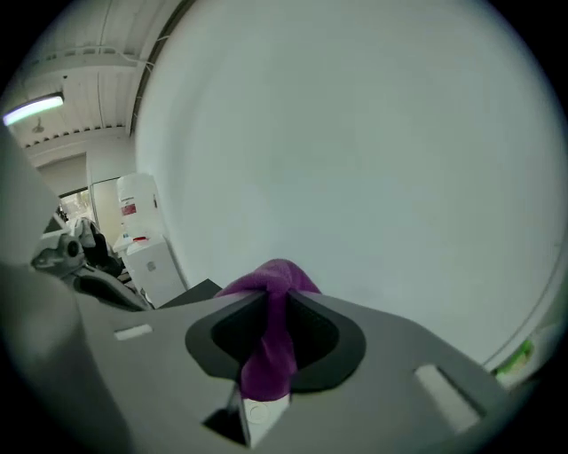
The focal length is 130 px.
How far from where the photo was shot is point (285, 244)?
0.719 ft

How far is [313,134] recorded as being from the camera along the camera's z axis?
0.152m

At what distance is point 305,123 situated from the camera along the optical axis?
15.3 cm

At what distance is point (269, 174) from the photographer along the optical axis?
0.659 feet

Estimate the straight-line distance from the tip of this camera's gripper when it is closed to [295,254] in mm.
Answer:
110

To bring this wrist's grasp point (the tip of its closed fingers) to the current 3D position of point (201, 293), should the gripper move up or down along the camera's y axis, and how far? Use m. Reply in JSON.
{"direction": "down", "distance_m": 0.186}

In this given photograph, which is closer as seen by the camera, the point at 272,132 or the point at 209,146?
the point at 272,132

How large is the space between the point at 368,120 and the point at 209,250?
1.554 feet

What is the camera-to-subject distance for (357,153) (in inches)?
5.25

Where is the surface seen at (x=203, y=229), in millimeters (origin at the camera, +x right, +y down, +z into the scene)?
(-246, 11, 371)

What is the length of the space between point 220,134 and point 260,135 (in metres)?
0.116

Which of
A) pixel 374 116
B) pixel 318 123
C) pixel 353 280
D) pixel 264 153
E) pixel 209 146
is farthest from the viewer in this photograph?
pixel 209 146

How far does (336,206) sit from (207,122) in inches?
13.71

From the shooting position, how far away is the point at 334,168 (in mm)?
152

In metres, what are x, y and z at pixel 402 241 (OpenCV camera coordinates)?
(0.139, 0.019, 0.128)

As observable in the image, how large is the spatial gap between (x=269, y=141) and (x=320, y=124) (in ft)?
0.267

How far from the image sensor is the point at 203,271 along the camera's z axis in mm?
490

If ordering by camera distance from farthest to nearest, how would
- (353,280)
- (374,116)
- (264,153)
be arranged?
(264,153) > (353,280) > (374,116)

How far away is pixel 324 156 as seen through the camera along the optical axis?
0.154 metres

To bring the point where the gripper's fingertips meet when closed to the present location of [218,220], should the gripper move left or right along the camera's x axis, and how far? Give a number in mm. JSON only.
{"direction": "left", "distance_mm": 155}

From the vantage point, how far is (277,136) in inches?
6.99

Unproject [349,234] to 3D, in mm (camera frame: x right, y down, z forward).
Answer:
(82, 11, 162)

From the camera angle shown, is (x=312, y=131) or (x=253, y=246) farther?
(x=253, y=246)

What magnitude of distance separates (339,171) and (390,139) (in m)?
0.071

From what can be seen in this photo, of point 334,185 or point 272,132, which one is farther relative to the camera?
point 272,132

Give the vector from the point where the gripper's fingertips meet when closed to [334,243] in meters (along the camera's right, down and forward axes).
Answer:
(0.074, -0.029, 0.069)

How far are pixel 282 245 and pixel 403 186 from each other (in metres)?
0.187
